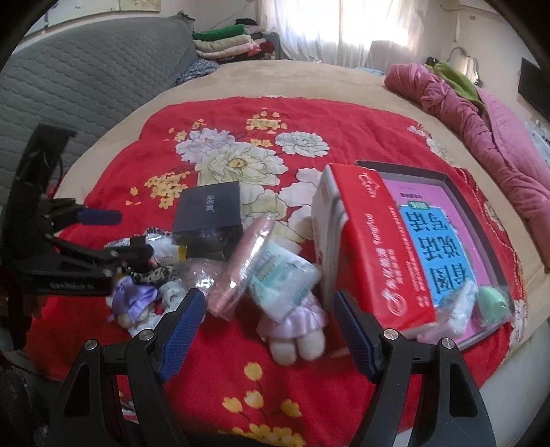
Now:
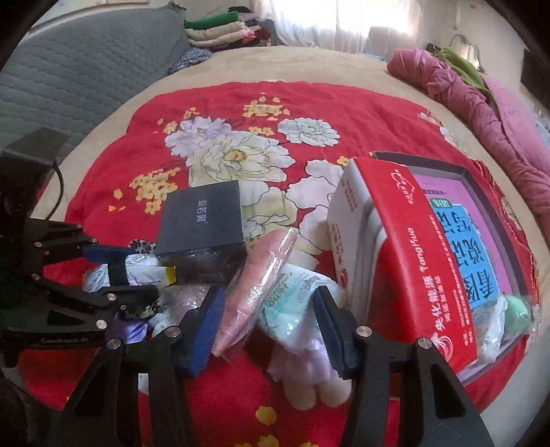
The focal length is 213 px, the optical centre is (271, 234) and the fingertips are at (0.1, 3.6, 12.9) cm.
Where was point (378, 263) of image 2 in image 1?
[341, 243]
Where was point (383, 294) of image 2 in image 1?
[345, 265]
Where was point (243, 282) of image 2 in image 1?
[235, 259]
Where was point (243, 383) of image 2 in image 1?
[234, 341]
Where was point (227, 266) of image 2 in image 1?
[227, 247]
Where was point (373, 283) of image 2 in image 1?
[338, 259]
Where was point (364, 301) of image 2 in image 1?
[333, 274]
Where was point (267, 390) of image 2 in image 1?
[255, 347]
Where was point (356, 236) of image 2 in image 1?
[327, 223]
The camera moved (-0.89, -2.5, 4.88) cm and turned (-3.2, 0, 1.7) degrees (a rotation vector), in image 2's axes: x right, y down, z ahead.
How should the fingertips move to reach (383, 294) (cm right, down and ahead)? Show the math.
Match in image 1: (345, 265)
Lens distortion: too large to triangulate
Depth by eye ~ 11.1 cm
Right of the camera ~ 6.7 cm
Down from the camera ~ 3.6 cm
Offset = (right, down, depth) - fingertips = (6.7, 3.6, 11.1) - (0.1, 3.6, 12.9) = (6.6, 0.0, -1.8) cm
Between the fingers? no
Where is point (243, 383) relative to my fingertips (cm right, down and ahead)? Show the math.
Match in image 1: (234, 341)
Lens distortion: too large to triangulate
Depth by eye ~ 13.7 cm
Right of the camera ~ -2.2 cm
Down from the camera ~ 11.7 cm
Offset = (right, down, depth) - fingertips = (-2.2, 11.7, 13.7) - (0.1, 3.6, 12.9) = (-2.3, 8.1, 0.8) cm
Between the fingers? no
